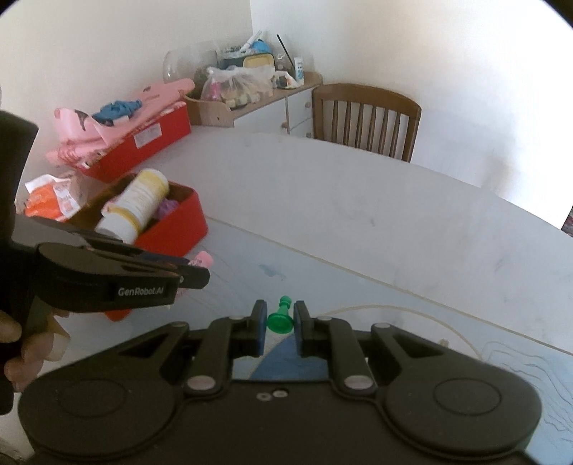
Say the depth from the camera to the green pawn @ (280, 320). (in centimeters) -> about 12.4 centimeters
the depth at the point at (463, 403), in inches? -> about 1.6 inches
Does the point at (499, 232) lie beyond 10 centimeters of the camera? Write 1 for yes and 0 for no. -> 1
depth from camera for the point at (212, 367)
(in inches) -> about 2.5 inches
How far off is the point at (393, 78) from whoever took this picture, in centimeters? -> about 83.7 centimeters
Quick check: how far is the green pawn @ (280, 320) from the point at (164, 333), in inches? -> about 2.3 inches
